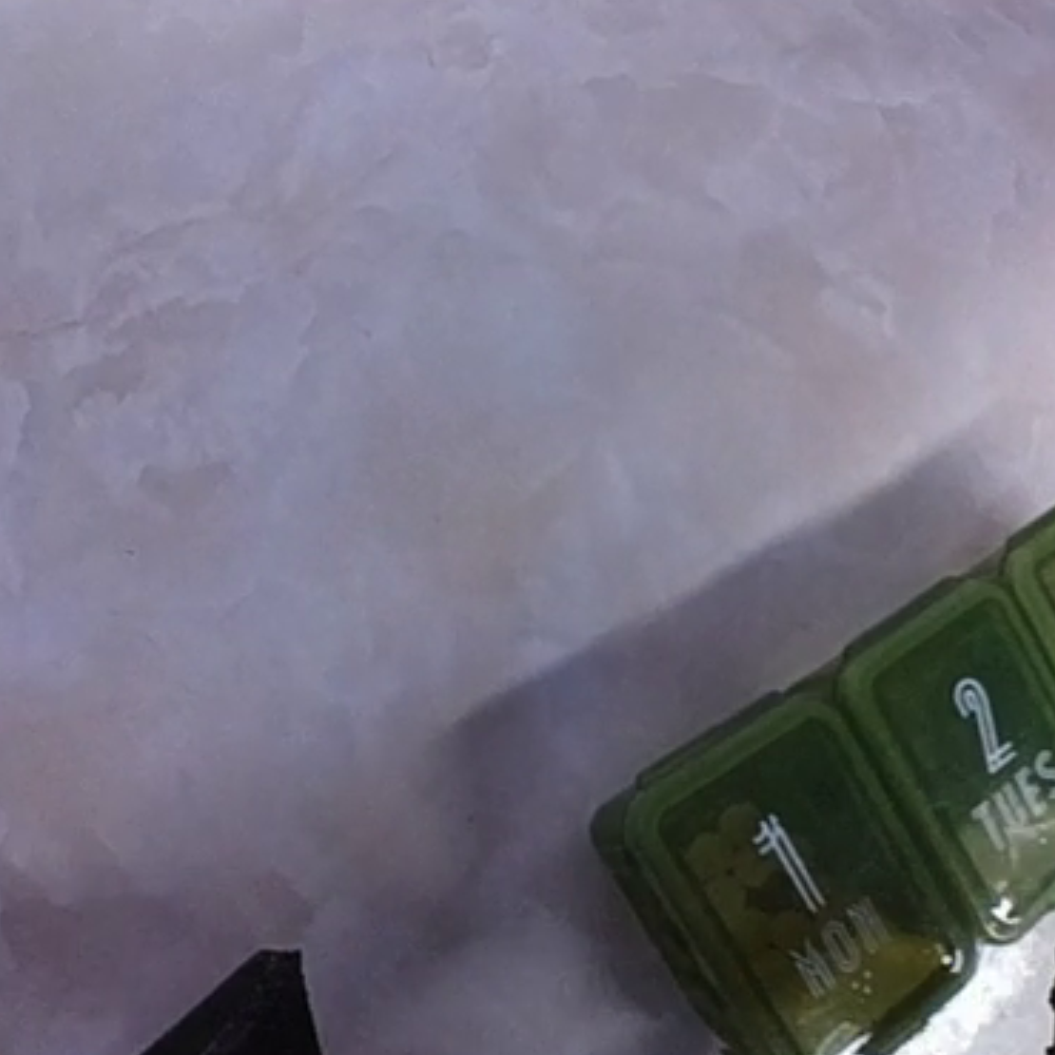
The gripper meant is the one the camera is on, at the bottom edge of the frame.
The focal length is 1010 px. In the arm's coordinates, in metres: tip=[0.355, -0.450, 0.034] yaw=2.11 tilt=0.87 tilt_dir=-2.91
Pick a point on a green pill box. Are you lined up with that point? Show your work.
Green pill box: at (819, 862)
Spot straight below the gripper: (654, 993)
Offset right in the picture ≈ 0.015 m
Offset up in the picture ≈ 0.015 m
Picture right, in the arm's axes = (cos(yaw), sin(yaw)) = (cos(2.11), sin(2.11)) = (-0.513, 0.858)
Picture up, in the arm's axes = (-sin(yaw), cos(yaw)) = (-0.858, -0.513)
Move = offset right * picture right + offset up * picture up = 0.015 * (-0.513, 0.858) + 0.015 * (-0.858, -0.513) = (-0.021, 0.005) m
Target = tip + move = (0.355, -0.450) + (-0.021, 0.005) = (0.334, -0.445) m
Distance to move = sqrt((-0.021)^2 + 0.005^2) = 0.022 m
Lined up (within 0.02 m)? 0.022 >= 0.02, so no
